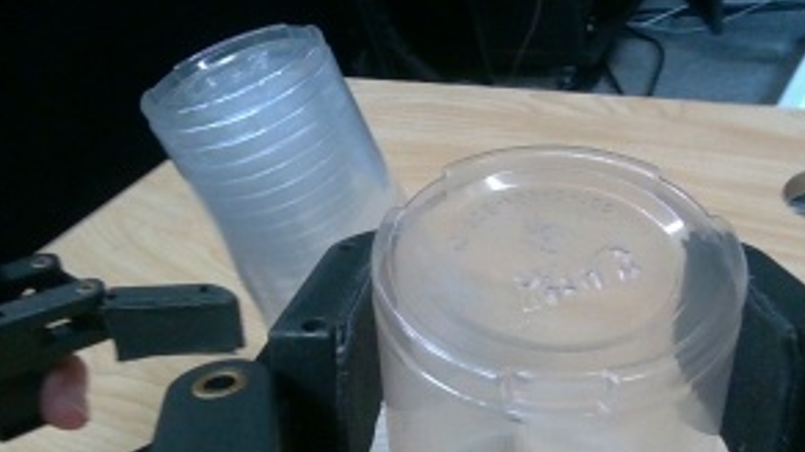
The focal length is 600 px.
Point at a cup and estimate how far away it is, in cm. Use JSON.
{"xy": [563, 274], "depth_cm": 8.1}
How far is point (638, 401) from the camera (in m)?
0.069
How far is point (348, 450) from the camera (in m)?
0.074
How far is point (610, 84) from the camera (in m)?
1.720
